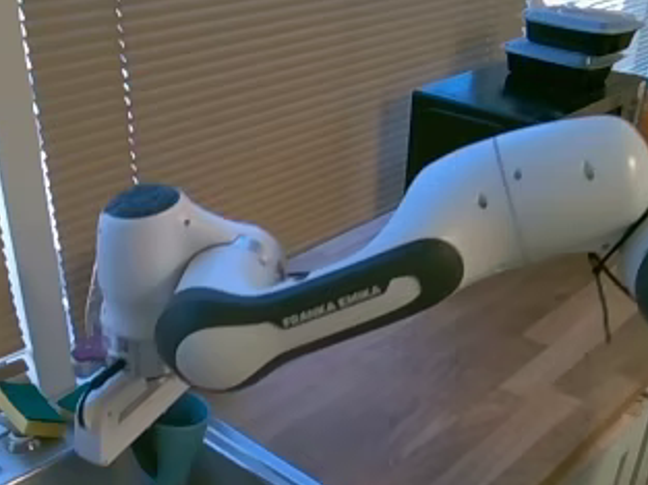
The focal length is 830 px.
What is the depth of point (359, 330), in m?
0.69
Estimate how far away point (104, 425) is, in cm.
80.7
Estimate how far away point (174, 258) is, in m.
0.76
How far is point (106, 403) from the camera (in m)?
0.80
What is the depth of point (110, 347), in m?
0.82
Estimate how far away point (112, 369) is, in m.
0.81
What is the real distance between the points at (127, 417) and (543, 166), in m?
0.46
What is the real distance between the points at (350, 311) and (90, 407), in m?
0.28
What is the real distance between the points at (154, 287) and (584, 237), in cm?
37.3
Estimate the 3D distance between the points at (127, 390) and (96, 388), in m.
0.04
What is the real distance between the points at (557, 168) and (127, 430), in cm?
47.6
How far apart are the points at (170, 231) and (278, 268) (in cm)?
10.7
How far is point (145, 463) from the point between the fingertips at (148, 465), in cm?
1.8
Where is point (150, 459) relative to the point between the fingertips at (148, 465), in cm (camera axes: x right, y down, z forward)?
0.6, -1.2, -2.8
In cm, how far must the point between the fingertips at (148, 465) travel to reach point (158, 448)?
3.2
